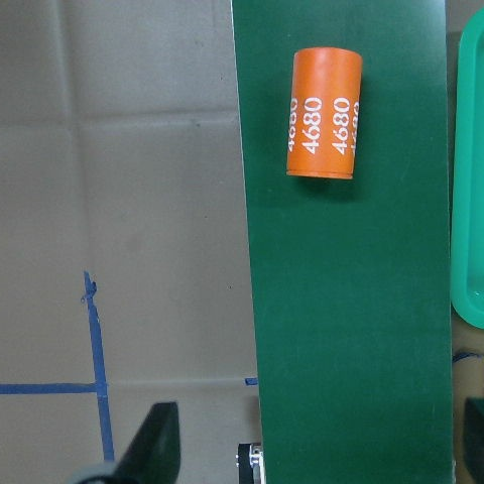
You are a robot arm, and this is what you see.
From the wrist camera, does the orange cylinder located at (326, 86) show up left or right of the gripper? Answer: right
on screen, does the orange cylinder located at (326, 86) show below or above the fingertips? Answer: above
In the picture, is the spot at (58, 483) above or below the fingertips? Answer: below
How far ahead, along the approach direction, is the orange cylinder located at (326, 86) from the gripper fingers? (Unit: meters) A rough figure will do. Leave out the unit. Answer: 0.15
